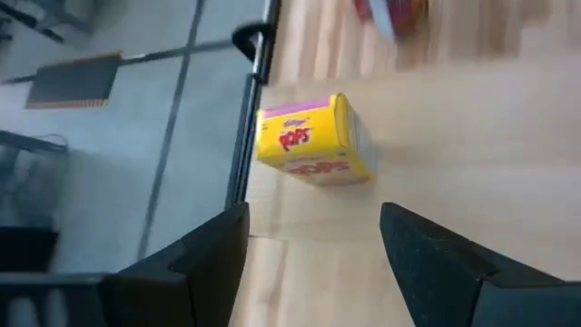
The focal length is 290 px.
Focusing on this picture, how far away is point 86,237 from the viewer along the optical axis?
2156 mm

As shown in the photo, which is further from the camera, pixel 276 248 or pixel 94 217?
pixel 94 217

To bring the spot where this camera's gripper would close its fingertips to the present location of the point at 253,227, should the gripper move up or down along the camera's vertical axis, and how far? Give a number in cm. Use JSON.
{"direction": "down", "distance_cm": 5.7}

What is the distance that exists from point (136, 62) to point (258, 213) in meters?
2.607

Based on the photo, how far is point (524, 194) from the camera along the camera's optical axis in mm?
249

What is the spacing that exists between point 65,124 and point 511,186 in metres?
3.376

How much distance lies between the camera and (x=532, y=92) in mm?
265

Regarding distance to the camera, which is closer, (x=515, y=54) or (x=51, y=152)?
(x=515, y=54)

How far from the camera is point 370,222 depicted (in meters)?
0.300

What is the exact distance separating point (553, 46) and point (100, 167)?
2.667 metres

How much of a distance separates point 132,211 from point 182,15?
1.555 meters

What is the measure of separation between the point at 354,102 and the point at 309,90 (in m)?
0.067

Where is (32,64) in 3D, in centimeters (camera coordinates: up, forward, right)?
(116.4, 332.7, -297.2)

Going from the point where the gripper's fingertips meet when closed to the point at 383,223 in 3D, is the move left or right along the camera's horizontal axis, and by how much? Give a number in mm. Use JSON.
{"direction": "right", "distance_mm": 22}

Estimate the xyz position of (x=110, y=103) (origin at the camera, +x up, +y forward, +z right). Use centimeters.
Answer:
(53.2, 246.9, -154.1)

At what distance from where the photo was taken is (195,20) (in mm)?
2235

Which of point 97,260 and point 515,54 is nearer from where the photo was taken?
point 515,54

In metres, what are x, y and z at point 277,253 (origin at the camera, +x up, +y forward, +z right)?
(-0.150, 0.503, -0.026)

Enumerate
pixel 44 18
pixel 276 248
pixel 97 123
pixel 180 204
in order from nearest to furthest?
pixel 276 248 < pixel 180 204 < pixel 97 123 < pixel 44 18

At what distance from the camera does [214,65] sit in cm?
201.3

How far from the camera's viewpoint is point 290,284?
18.86 inches

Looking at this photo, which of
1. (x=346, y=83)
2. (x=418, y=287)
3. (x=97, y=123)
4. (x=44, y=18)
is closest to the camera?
(x=418, y=287)

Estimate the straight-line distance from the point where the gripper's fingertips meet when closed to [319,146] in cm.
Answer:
10.8

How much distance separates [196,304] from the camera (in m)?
0.060

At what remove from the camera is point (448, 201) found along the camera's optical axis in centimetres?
27.3

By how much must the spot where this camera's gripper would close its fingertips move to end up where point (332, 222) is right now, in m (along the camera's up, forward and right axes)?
(-0.042, 0.209, 0.033)

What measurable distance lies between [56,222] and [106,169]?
662mm
